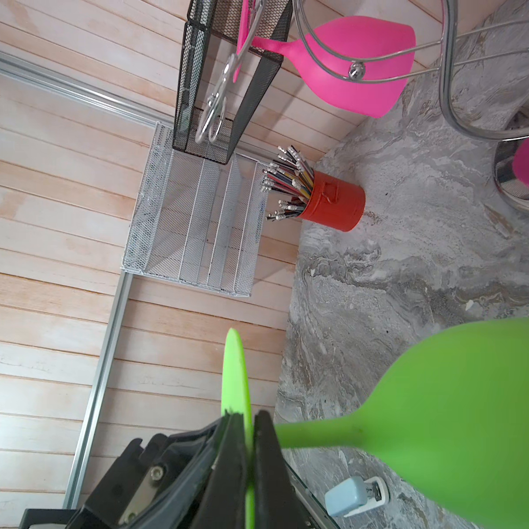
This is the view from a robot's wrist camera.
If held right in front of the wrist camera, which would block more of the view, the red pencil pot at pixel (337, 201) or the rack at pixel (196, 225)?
the rack

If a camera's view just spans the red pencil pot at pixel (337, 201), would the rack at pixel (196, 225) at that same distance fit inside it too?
no

